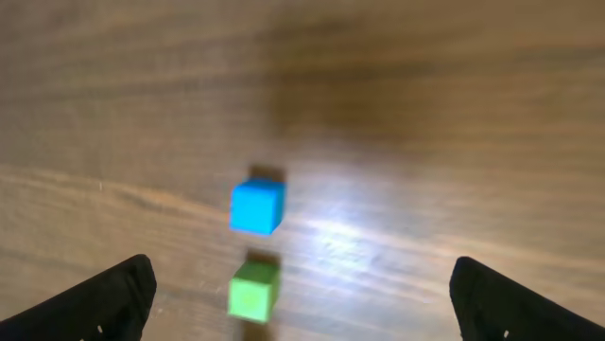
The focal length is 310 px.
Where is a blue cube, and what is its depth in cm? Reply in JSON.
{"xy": [255, 206], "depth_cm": 18.5}
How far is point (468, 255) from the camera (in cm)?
19.2
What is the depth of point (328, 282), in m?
0.21
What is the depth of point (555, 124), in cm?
17.2
